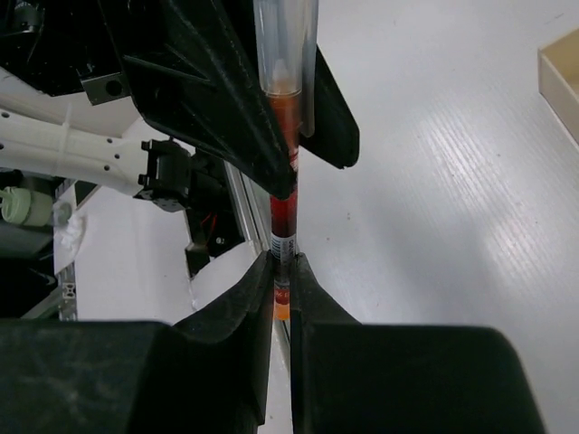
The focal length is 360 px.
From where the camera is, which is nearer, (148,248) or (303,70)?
(303,70)

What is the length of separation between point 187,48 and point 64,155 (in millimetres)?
371

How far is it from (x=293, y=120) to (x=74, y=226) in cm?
89.0

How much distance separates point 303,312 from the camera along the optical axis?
0.275 feet

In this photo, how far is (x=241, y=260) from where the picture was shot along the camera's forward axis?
0.530 m

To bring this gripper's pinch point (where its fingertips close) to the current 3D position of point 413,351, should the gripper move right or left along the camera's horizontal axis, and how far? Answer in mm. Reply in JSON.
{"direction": "right", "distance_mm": 16}

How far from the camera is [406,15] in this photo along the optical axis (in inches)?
18.24

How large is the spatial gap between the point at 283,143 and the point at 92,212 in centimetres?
86.1

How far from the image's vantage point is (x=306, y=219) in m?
0.488

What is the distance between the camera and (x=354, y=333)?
33mm

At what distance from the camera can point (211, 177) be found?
0.562 m

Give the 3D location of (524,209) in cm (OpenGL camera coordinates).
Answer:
(22.4, 0.5, -34.7)

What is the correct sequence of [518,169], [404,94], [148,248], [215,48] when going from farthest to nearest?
[148,248] → [404,94] → [518,169] → [215,48]

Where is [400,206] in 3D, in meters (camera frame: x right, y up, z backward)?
(0.121, 0.009, -0.418)

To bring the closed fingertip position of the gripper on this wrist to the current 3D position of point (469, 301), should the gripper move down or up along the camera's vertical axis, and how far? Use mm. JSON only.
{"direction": "down", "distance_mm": 69}

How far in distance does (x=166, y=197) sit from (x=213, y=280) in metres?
0.153

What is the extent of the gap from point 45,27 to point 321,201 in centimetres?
34.7

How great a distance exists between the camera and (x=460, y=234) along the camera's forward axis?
376 millimetres

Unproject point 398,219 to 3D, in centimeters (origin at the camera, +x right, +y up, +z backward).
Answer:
(11.8, -0.6, -41.6)

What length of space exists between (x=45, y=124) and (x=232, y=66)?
404mm

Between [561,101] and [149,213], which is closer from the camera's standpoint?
[561,101]

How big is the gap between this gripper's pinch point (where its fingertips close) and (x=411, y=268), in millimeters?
284

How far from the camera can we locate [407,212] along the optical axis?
412mm

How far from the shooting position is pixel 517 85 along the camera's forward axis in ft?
1.224

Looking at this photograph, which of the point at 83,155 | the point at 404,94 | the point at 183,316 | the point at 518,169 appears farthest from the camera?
the point at 183,316

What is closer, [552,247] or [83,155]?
[552,247]

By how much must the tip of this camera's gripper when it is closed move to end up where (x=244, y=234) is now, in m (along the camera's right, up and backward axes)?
(-0.074, -0.011, -0.388)
